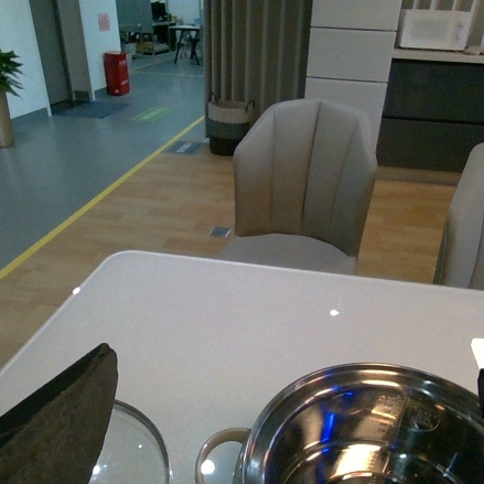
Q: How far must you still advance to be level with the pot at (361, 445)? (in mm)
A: 192
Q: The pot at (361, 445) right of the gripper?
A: Yes
